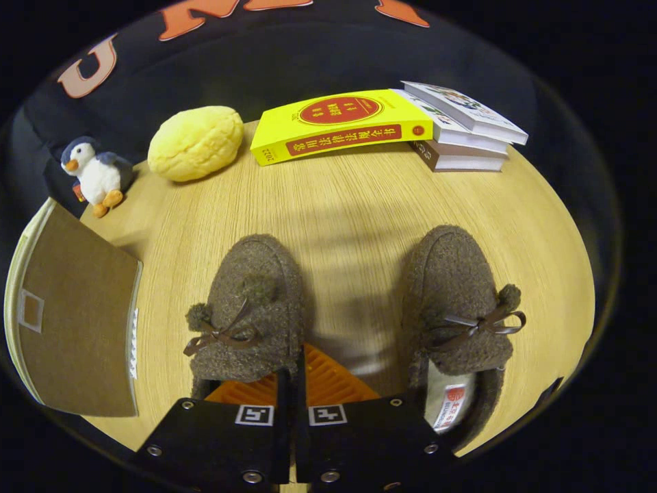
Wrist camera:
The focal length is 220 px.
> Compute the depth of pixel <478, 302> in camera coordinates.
11.9 cm
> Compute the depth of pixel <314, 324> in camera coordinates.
18.0 cm
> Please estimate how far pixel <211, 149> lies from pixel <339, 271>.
25.0 cm
